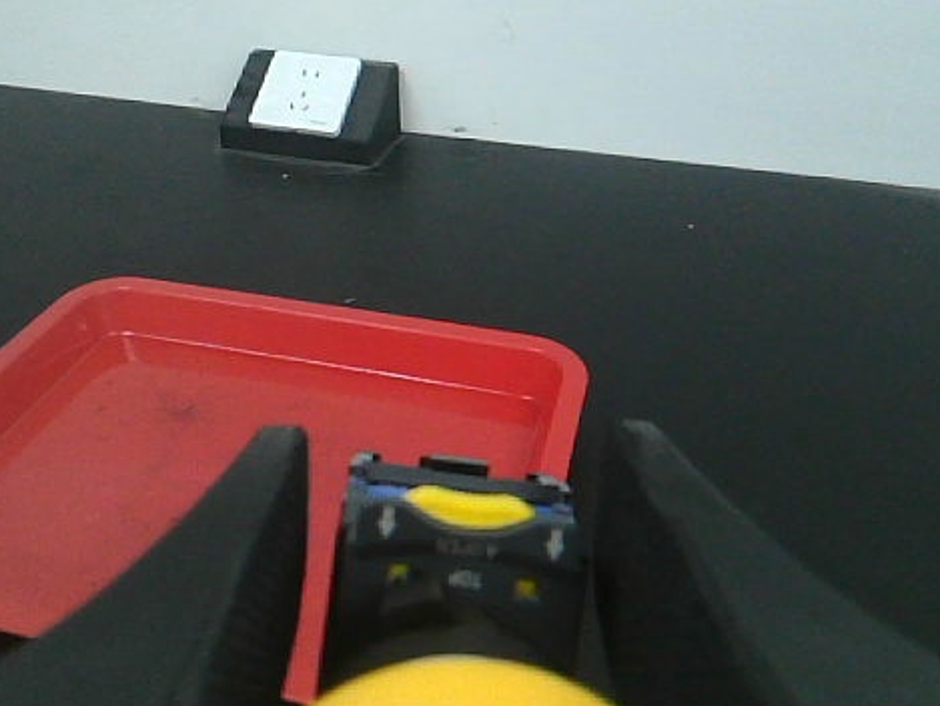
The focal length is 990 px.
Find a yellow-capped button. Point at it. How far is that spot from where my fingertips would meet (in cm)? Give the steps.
Where the fingertips would meet: at (454, 498), depth ~ 12.0 cm
Yellow-capped button: at (480, 512), depth ~ 10.9 cm
Ahead = object depth - fingertip depth = 10.9 - 12.0 = -1.1 cm
Right of the fingertips ~ 0.3 cm
Down from the fingertips ~ -0.1 cm
Distance = sqrt(ahead**2 + right**2 + down**2) = sqrt((-1.1)**2 + 0.3**2 + (-0.1)**2) = 1.1 cm
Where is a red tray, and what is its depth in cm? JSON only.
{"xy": [69, 452], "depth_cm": 54.3}
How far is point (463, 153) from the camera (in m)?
0.915
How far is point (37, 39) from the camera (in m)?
1.022
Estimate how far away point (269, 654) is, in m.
0.100
